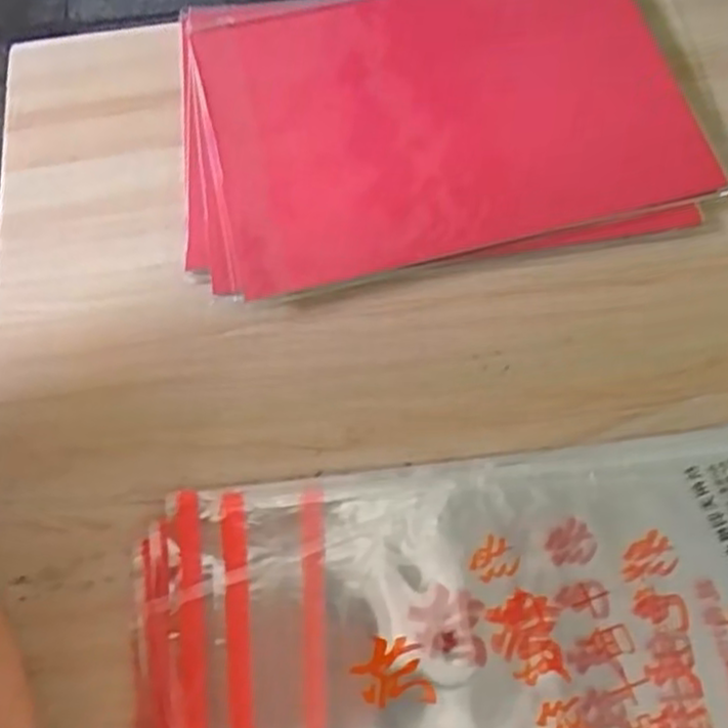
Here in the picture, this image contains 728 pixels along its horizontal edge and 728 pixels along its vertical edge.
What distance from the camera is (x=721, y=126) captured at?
0.52m

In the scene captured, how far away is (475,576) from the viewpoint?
400 millimetres

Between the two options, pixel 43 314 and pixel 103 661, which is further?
pixel 43 314

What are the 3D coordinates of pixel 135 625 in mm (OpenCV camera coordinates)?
(-118, 135, 394)

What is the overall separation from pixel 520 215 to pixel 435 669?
0.27m

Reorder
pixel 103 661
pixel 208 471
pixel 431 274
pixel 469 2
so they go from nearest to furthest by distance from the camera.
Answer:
pixel 103 661
pixel 208 471
pixel 431 274
pixel 469 2

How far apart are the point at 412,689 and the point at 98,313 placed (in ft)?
0.95

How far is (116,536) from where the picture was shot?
1.376ft

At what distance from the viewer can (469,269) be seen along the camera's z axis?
0.48 metres

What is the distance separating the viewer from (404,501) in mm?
414

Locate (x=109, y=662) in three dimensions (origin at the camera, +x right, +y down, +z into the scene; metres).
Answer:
(-0.131, 0.154, 0.391)

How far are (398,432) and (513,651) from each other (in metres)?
0.13

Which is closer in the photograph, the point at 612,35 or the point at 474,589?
the point at 474,589

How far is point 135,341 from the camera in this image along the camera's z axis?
0.47 m

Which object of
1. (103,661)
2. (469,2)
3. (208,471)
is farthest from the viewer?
(469,2)

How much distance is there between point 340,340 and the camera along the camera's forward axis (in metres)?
0.47

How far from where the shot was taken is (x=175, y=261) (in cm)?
48.4

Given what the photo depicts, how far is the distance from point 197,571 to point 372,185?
26.1 centimetres

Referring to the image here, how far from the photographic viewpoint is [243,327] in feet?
1.54

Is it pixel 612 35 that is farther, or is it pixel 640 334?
pixel 612 35

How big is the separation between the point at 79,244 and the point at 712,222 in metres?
0.41

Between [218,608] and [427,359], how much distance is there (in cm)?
18.4

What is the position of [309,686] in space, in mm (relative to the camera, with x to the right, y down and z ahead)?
(-27, 162, 382)
